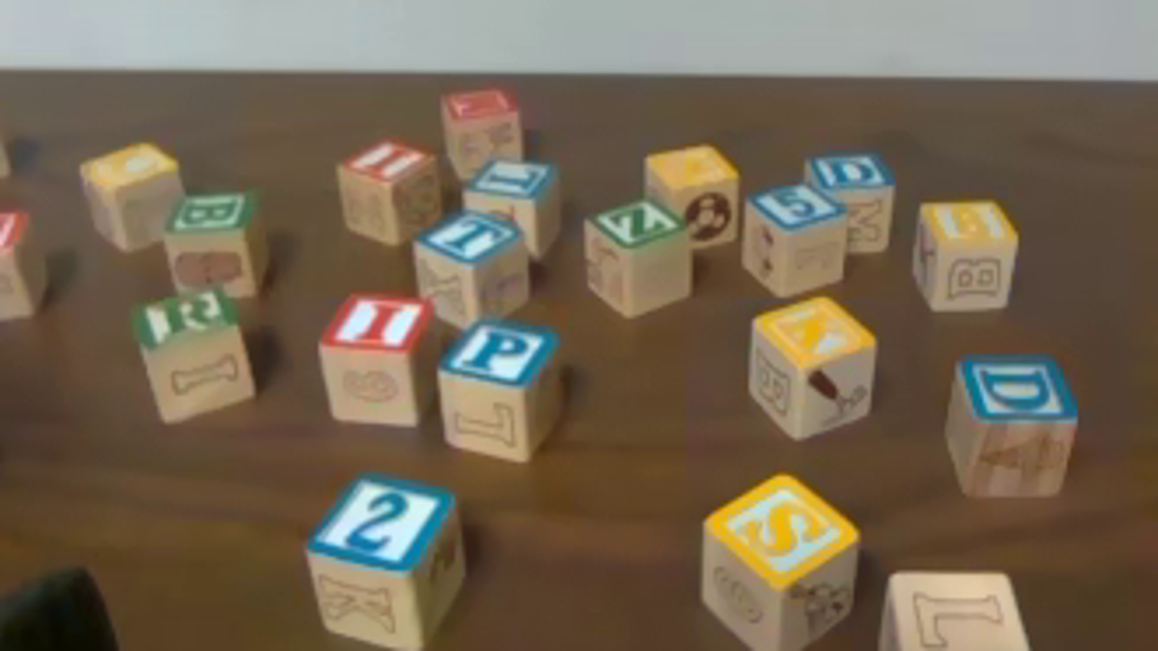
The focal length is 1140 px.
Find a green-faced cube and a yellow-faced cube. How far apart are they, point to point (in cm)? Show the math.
Green-faced cube: at (953, 638), depth ≈ 25.9 cm
Yellow-faced cube: at (774, 537), depth ≈ 28.2 cm
Gap across the image ≈ 4.3 cm
Depth gap = 28.2 - 25.9 = 2.3 cm
Distance = √(gap across the image² + depth gap²) = √(4.3² + 2.3²) = 4.9 cm
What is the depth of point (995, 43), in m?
0.602
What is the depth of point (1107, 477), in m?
0.343
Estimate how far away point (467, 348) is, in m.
0.351
